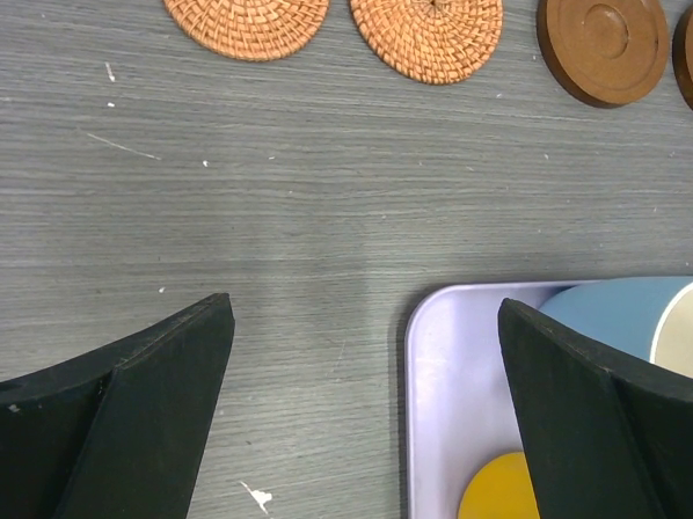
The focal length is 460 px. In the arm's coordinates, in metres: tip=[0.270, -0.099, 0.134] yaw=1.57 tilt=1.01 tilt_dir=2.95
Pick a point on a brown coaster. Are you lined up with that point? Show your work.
Brown coaster: pixel (433, 26)
Where the gripper would land if it went straight down: (304, 303)
Offset right in the picture ≈ 0.075 m
Offset up in the picture ≈ 0.177 m
Picture right, in the arm's axes = (cos(yaw), sin(yaw)) = (cos(1.57), sin(1.57)) = (0.001, 1.000)
Picture up, in the arm's axes = (-sin(yaw), cos(yaw)) = (-1.000, 0.001)
Move = offset right × picture right + offset up × picture up = 0.075 × (0.001, 1.000) + 0.177 × (-1.000, 0.001) = (-0.177, 0.075) m
Target = tip + move = (0.270, -0.099) + (-0.177, 0.075) = (0.093, -0.024) m
Distance to move = √((-0.177)² + 0.075²) = 0.192 m
Lined up (within 0.02 m)? 0.192 ≥ 0.02, so no
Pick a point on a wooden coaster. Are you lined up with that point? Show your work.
Wooden coaster: pixel (604, 38)
Where the gripper would land if it went straight down: (304, 303)
Offset right in the picture ≈ 0.210 m
Offset up in the picture ≈ 0.193 m
Picture right, in the arm's axes = (cos(yaw), sin(yaw)) = (cos(1.57), sin(1.57)) = (0.001, 1.000)
Picture up, in the arm's axes = (-sin(yaw), cos(yaw)) = (-1.000, 0.001)
Move = offset right × picture right + offset up × picture up = 0.210 × (0.001, 1.000) + 0.193 × (-1.000, 0.001) = (-0.193, 0.210) m
Target = tip + move = (0.270, -0.099) + (-0.193, 0.210) = (0.077, 0.111) m
Distance to move = √((-0.193)² + 0.210²) = 0.285 m
Lined up (within 0.02 m)? 0.285 ≥ 0.02, so no
